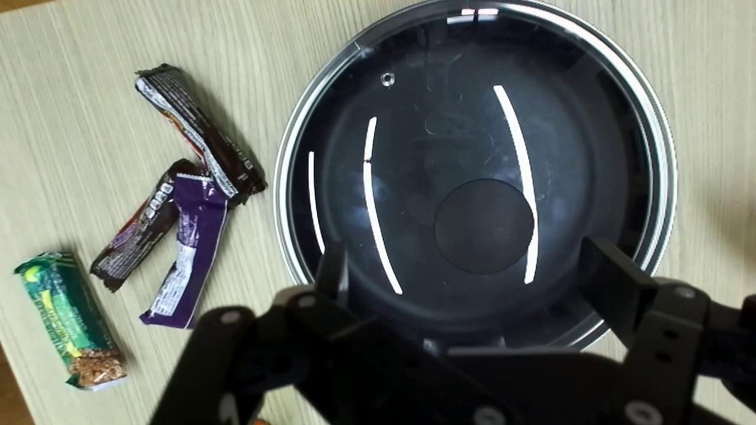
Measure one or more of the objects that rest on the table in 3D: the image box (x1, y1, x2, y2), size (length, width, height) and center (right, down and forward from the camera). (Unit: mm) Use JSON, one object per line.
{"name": "purple candy bar", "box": [140, 174, 229, 329], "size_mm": [136, 45, 31], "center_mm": [-162, 34, 373]}
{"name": "green granola bar", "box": [14, 252, 126, 390], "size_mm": [131, 47, 26], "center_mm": [-274, 98, 397]}

